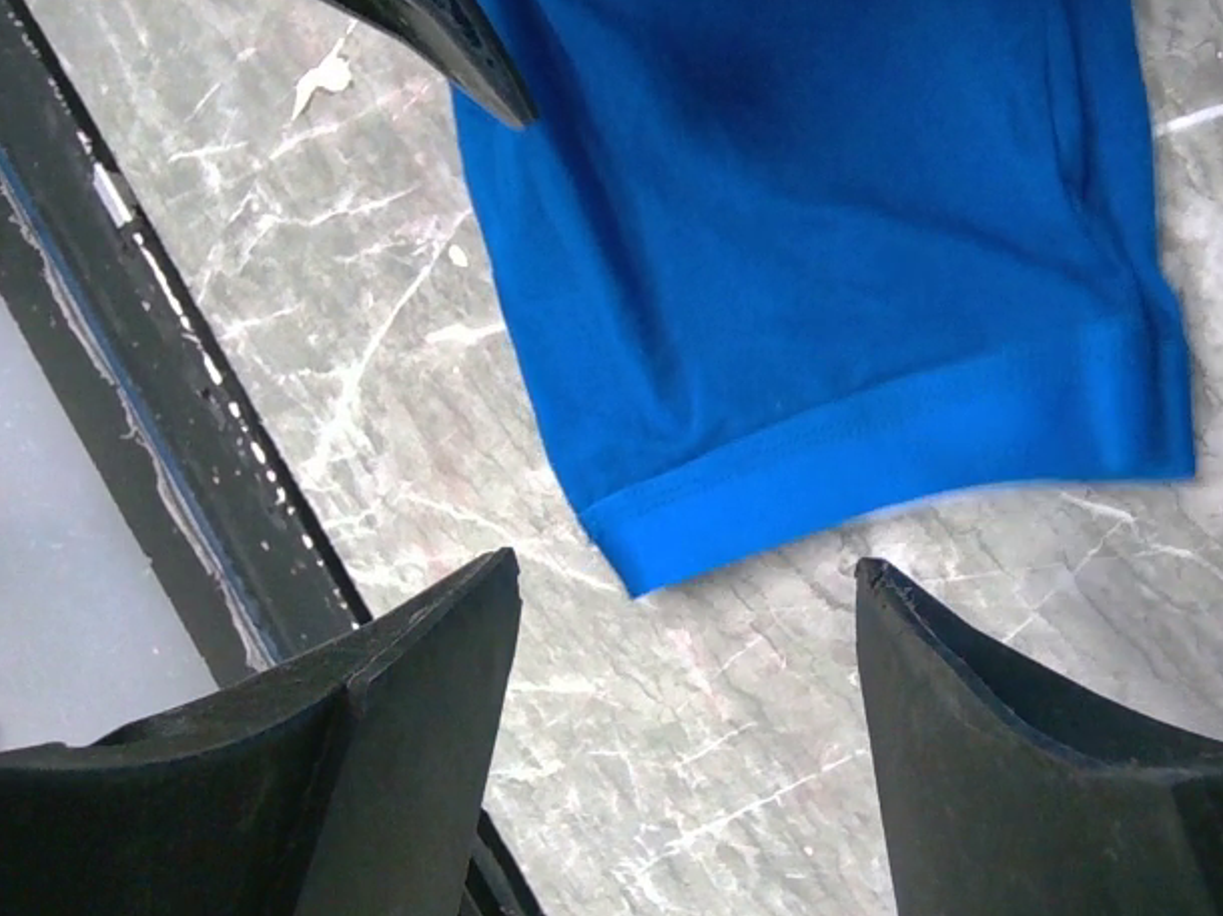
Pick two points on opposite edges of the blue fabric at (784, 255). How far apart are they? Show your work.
Real span ≈ 17.2 cm
Opposite edges: (502, 301), (1153, 196)
Span in pixels = √((1153 - 502)² + (301 - 196)²) = 659 px
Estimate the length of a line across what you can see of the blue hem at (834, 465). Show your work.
Real span ≈ 16.2 cm
Opposite edges: (583, 520), (1188, 389)
Span in pixels = √((1188 - 583)² + (520 - 389)²) = 619 px
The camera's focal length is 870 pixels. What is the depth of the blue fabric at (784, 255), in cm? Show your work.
Distance from the camera = focal length × real span / span in pixels = 870 × 17.2 / 659 = 22.7 cm
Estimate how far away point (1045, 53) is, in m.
0.179
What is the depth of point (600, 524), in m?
0.258
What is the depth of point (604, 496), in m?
0.256
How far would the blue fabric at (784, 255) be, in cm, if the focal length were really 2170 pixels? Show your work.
Distance from the camera = focal length × real span / span in pixels = 2170 × 17.2 / 659 = 56.6 cm
